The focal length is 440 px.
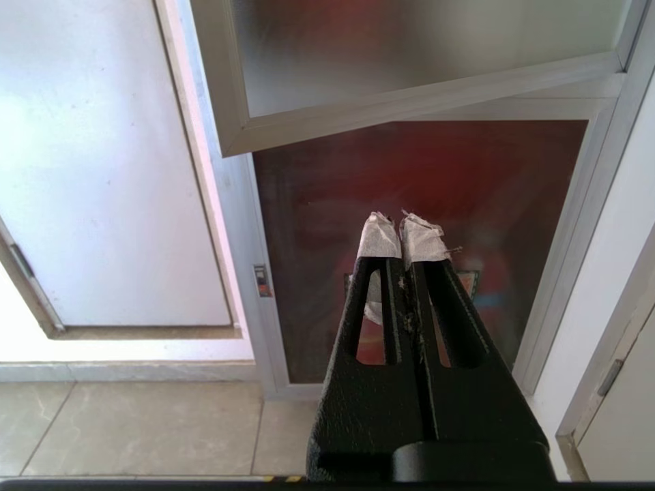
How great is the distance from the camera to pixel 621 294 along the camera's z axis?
709 millimetres

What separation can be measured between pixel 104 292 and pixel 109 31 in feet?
2.243

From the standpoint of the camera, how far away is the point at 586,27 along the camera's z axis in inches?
21.86

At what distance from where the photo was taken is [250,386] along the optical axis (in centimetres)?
133.4

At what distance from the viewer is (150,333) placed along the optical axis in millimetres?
1294

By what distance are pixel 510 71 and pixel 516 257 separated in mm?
413

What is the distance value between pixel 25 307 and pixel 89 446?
0.409m

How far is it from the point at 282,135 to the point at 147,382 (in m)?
1.168

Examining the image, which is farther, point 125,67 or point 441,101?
point 125,67

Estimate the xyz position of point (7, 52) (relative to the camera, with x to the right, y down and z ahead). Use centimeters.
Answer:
(-60.3, -36.3, 86.8)

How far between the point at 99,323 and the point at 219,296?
37.7 cm

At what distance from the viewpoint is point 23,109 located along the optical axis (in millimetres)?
932

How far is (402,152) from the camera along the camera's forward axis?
721 millimetres

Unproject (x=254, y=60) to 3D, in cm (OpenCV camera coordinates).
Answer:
(-6.6, -16.7, 40.3)

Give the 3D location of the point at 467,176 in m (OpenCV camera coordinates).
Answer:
(0.238, -0.119, 0.743)

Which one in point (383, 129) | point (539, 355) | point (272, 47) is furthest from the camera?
point (539, 355)

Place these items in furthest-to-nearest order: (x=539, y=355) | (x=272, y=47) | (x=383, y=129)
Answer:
(x=539, y=355)
(x=383, y=129)
(x=272, y=47)

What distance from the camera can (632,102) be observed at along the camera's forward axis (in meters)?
0.642

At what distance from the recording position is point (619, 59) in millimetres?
609

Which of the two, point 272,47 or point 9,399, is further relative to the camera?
point 9,399

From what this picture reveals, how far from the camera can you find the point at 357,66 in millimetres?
449

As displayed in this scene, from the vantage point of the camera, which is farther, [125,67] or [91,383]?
[91,383]

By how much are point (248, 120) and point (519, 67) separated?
351 mm
